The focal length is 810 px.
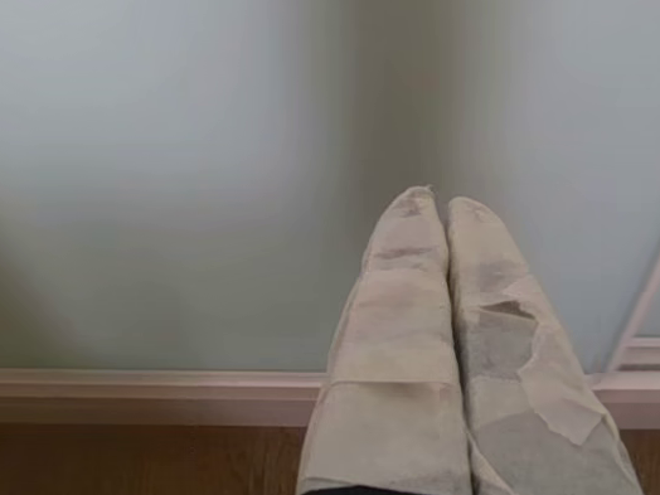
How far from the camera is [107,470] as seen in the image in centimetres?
79.3

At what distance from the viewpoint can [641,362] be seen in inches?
29.46

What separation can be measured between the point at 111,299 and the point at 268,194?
0.646ft

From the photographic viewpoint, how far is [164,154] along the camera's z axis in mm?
537

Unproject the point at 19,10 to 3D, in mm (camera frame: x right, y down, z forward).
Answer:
(-169, -129, 451)

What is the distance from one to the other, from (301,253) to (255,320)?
0.356 ft

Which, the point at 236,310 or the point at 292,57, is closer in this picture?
the point at 292,57

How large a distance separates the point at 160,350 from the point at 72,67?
332mm

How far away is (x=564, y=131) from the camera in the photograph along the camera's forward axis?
50.8 cm

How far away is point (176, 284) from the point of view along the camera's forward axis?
65.7cm

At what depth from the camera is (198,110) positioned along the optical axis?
504mm

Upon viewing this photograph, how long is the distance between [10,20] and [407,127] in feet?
0.773

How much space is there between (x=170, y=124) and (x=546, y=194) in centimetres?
25.4

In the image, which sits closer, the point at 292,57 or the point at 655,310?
the point at 292,57

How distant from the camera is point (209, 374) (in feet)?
2.563

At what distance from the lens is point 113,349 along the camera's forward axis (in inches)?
29.56

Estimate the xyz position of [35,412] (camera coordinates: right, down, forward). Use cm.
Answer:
(-29.1, 16.3, 81.2)

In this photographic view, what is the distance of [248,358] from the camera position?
2.487 feet

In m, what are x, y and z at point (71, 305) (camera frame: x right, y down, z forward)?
(-0.217, 0.049, 0.690)

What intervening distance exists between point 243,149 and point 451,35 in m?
0.156

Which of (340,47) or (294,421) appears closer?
(340,47)
